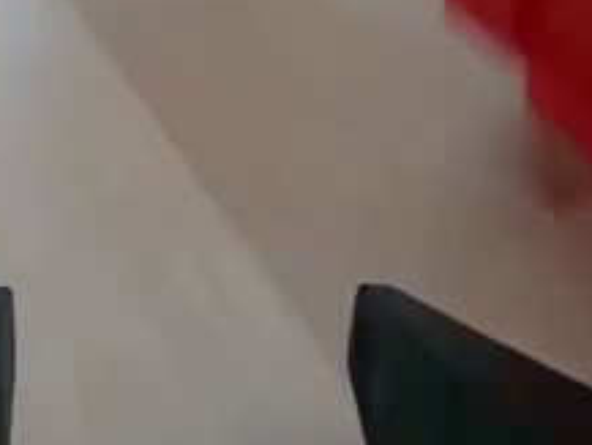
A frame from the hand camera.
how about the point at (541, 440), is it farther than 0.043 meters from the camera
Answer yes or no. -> yes
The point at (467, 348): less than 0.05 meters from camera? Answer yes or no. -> no
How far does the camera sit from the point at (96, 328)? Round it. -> approximately 0.14 meters
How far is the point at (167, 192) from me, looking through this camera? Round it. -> approximately 0.15 meters
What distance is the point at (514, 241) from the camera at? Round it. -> approximately 0.15 meters
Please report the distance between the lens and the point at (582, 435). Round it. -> approximately 0.08 meters
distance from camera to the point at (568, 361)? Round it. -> approximately 0.14 meters
